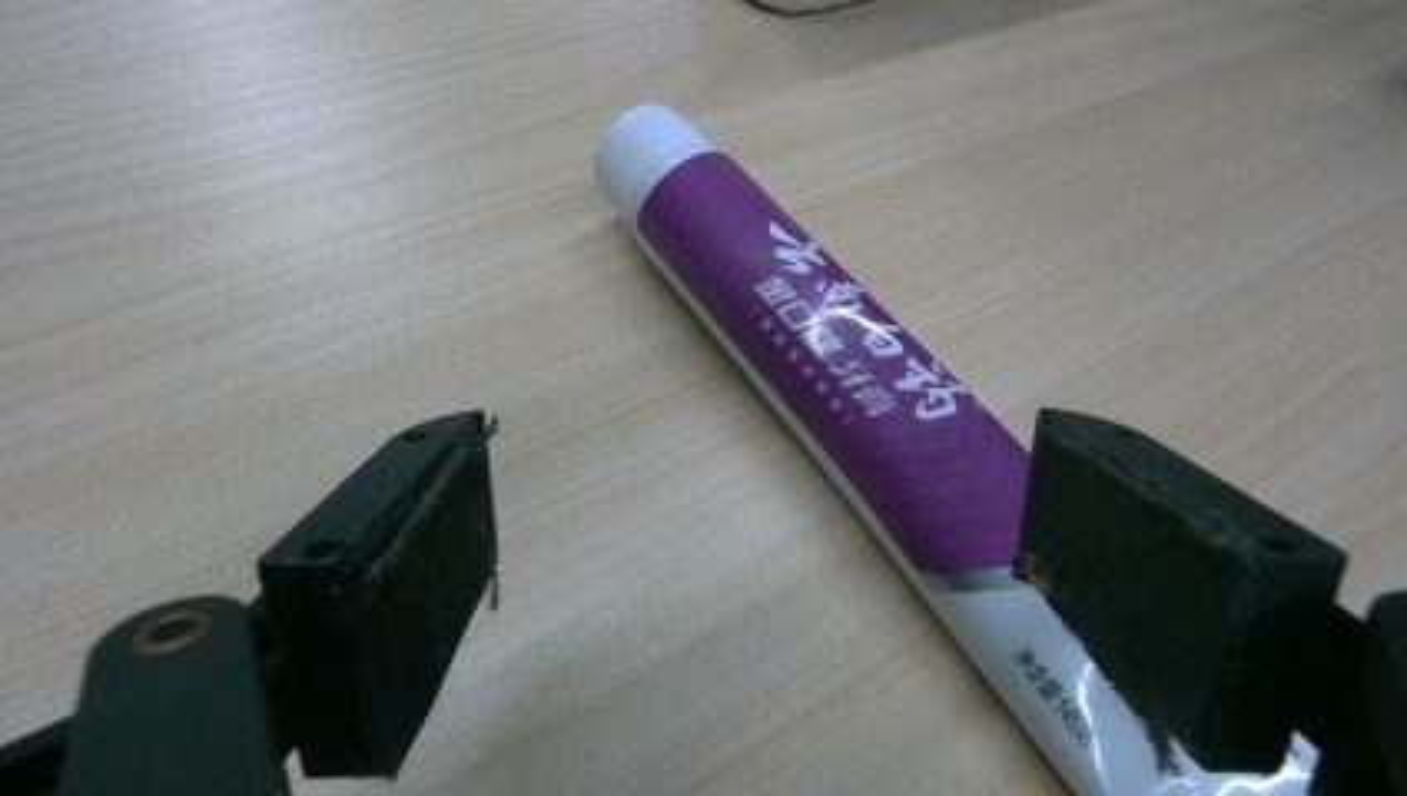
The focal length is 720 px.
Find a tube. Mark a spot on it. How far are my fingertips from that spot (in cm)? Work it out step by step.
Where the fingertips would meet: pixel (765, 446), depth ~ 11.4 cm
Tube: pixel (847, 369), depth ~ 14.1 cm
Ahead = object depth - fingertip depth = 14.1 - 11.4 = 2.7 cm
Right of the fingertips ~ 1.9 cm
Down from the fingertips ~ -1.3 cm
Straight-line distance = sqrt(ahead**2 + right**2 + down**2) = sqrt(2.7**2 + 1.9**2 + (-1.3)**2) = 3.5 cm
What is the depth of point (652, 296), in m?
0.177
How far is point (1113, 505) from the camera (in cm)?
7.6
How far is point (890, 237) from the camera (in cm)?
20.1
